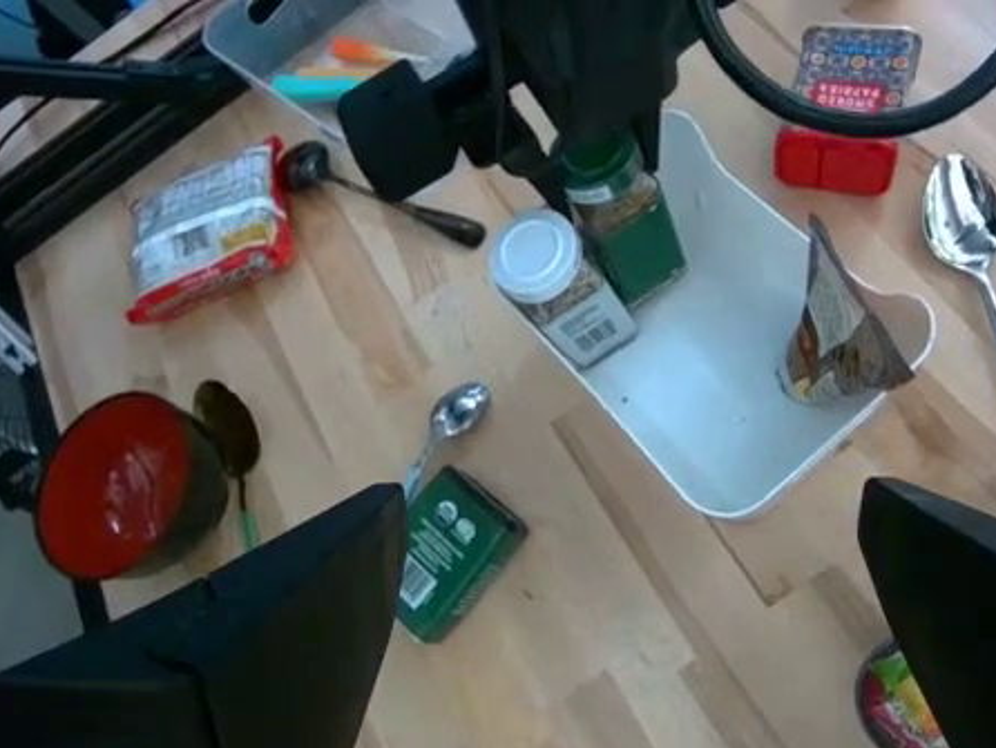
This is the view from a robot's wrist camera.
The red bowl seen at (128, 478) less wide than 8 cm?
No.
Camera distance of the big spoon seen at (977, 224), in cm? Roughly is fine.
Around 39 cm.
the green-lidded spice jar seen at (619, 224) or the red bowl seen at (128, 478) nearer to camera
The green-lidded spice jar.
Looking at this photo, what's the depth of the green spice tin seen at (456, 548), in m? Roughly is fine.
Around 0.40 m.
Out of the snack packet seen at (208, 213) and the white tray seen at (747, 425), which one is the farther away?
The snack packet.
